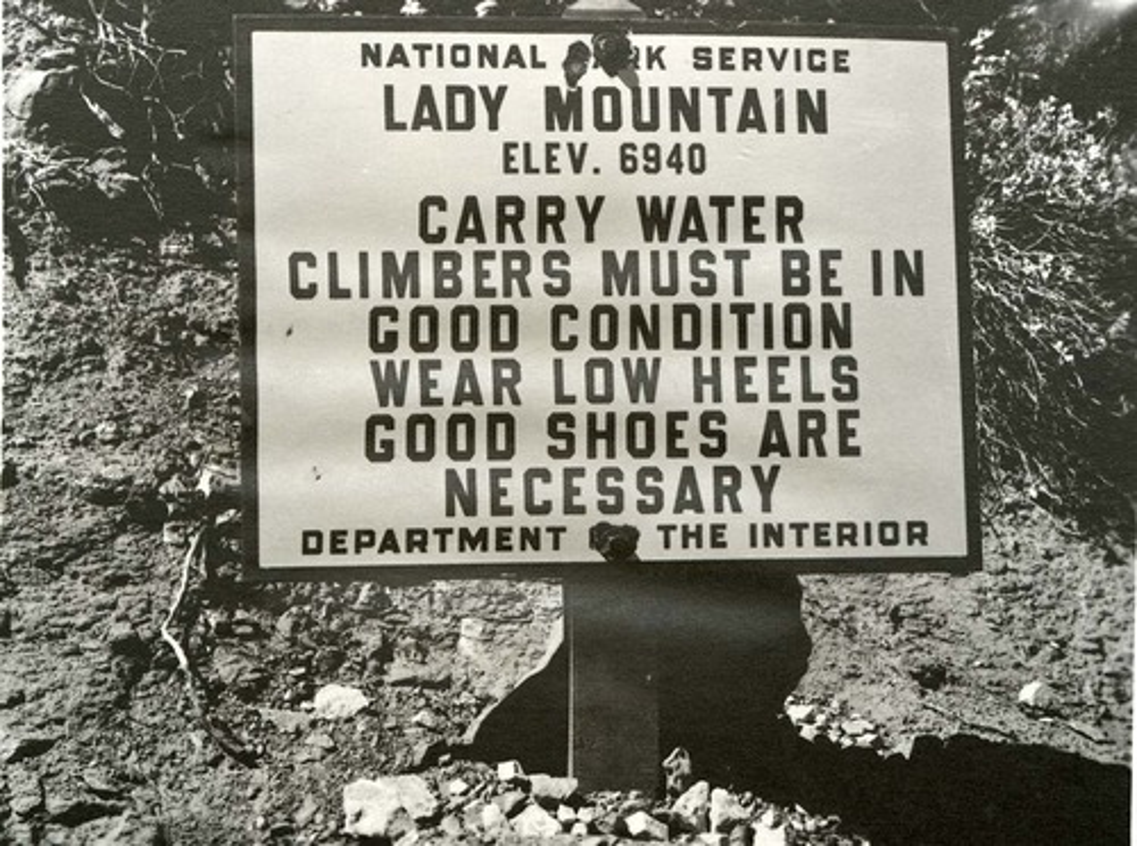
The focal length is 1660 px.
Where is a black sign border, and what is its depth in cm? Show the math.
Pixel: (569, 567)
Edge pixels: (242, 301), (965, 314)
Span in the image = sqrt((965 - 242)^2 + (314 - 301)^2) = 723 px
True span ≈ 52.8 cm
Distance from the camera = focal length * true span / span in the image = 1660 * 52.8 / 723 = 121.2 cm
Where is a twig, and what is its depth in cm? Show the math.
Pixel: (187, 665)
Edge pixels: (194, 535), (235, 760)
Span in the image = sqrt((235 - 194)^2 + (760 - 535)^2) = 229 px
True span ≈ 16.4 cm
Distance from the camera = focal length * true span / span in the image = 1660 * 16.4 / 229 = 118.9 cm
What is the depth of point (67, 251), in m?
1.202
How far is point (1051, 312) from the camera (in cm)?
125.3
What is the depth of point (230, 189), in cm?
120.0
